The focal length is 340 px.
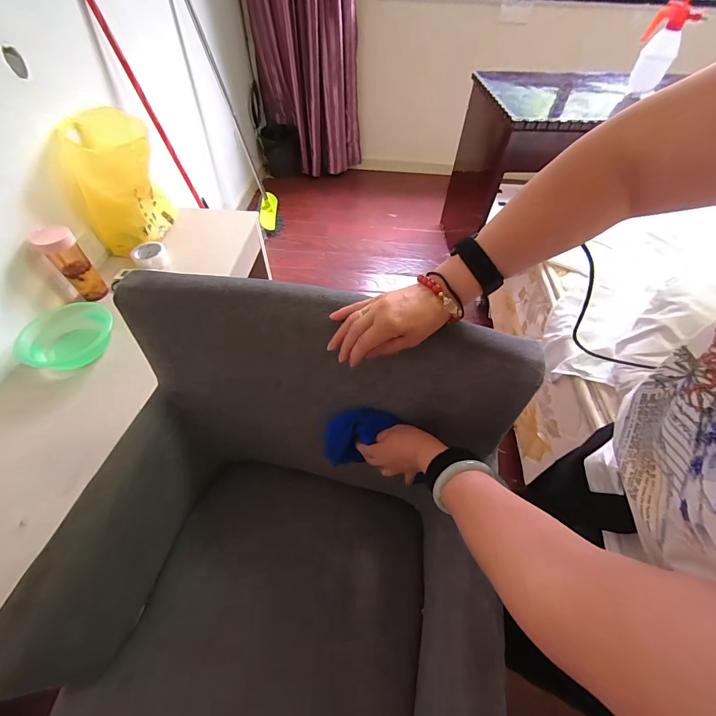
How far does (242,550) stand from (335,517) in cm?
18.7

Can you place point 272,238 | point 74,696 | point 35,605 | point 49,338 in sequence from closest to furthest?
1. point 35,605
2. point 74,696
3. point 49,338
4. point 272,238

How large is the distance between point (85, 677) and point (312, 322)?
2.127 ft

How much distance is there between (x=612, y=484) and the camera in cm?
32.6

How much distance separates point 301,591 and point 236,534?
6.42 inches

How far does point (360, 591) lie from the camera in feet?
2.054

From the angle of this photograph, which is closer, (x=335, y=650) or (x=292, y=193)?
(x=335, y=650)

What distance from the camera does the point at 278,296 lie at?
44.5 centimetres

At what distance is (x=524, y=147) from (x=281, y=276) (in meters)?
1.262

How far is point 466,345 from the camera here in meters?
0.402

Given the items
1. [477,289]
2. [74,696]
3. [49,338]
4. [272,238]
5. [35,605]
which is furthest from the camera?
[272,238]

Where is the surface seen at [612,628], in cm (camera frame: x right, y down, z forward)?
(13.8, 14.7, 18.4)

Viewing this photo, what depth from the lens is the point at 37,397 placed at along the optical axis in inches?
31.26

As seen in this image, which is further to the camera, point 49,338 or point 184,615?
point 49,338

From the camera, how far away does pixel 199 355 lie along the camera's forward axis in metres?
0.504

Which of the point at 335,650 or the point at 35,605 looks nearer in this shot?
the point at 35,605

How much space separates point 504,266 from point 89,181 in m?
1.133

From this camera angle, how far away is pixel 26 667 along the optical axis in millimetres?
423

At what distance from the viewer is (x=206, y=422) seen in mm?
606

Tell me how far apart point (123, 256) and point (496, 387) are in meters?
1.248

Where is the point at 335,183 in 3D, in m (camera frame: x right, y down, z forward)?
(-0.158, -1.248, 2.411)

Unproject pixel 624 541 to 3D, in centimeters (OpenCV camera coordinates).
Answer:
(23.2, 16.0, 29.4)

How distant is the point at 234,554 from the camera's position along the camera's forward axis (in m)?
0.644
